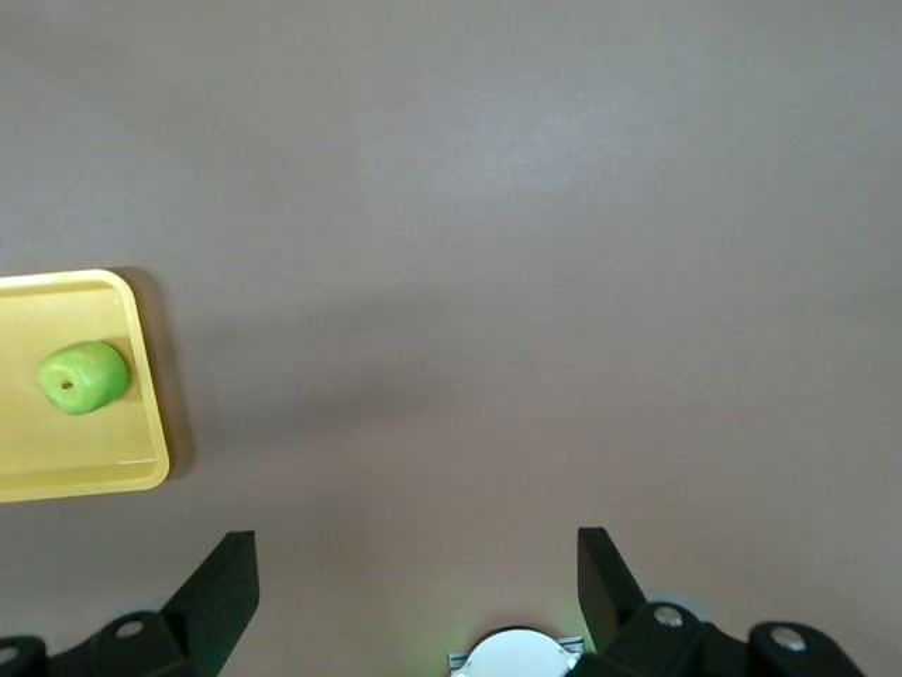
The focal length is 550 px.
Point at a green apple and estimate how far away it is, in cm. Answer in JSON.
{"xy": [82, 377], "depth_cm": 57.2}
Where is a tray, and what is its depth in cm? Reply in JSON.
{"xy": [107, 450], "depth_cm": 66.4}
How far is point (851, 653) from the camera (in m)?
0.75
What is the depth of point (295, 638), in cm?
73.8
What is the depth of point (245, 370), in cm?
64.9
